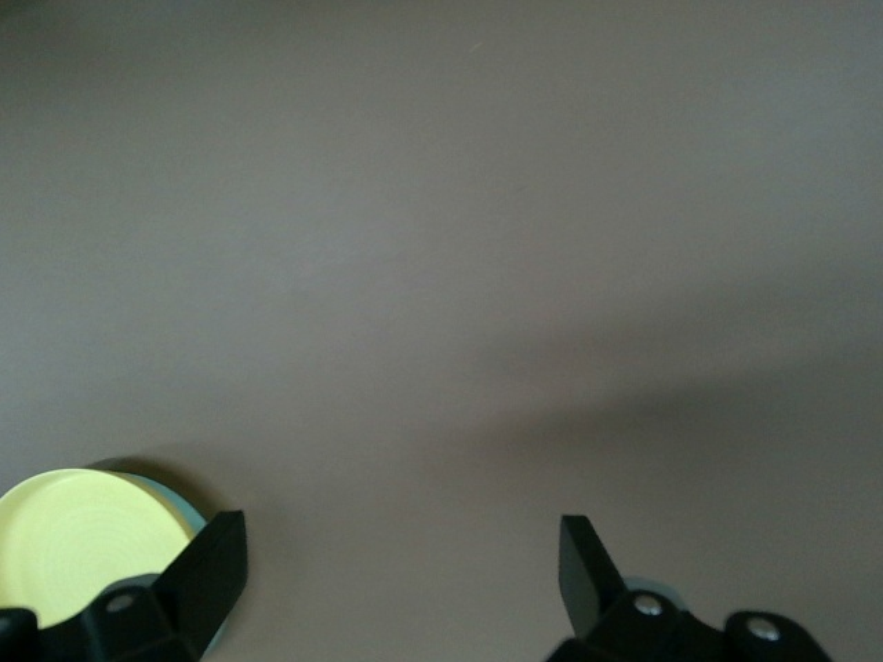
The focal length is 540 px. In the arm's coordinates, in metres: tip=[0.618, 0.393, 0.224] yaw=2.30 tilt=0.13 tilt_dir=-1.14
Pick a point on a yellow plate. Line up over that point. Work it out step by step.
Yellow plate: at (80, 530)
Where the gripper would land: (467, 390)
Offset right in the image ≈ -0.301 m
Offset up in the image ≈ -0.108 m
Image right, in the arm's axes = (cos(yaw), sin(yaw)) = (cos(2.30), sin(2.30)) = (-0.666, 0.746)
Image up, in the arm's axes = (-sin(yaw), cos(yaw)) = (-0.746, -0.666)
Move = offset right * image right + offset up * image up = -0.301 * (-0.666, 0.746) + (-0.108) * (-0.746, -0.666) = (0.281, -0.153) m
Target = tip + move = (0.618, 0.393) + (0.281, -0.153) = (0.899, 0.240) m
Length of the move = sqrt(0.281^2 + (-0.153)^2) = 0.320 m
Lined up to begin with (within 0.02 m)? 0.320 >= 0.02, so no
